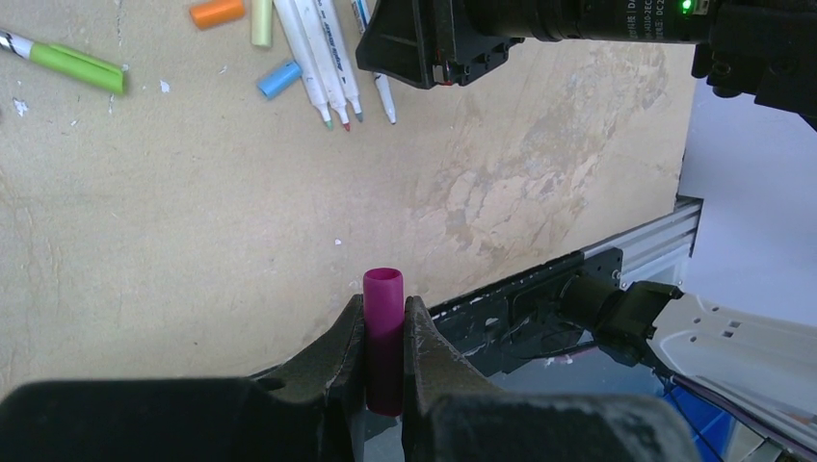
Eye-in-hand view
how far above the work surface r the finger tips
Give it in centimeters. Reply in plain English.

The drop is 20 centimeters.

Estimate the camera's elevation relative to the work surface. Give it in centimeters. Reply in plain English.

It's 31 centimeters up.

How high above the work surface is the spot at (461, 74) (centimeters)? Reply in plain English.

Its height is 12 centimeters.

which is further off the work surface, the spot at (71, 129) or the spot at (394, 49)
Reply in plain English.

The spot at (394, 49) is higher.

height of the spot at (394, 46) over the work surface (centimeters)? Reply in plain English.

It's 7 centimeters up.

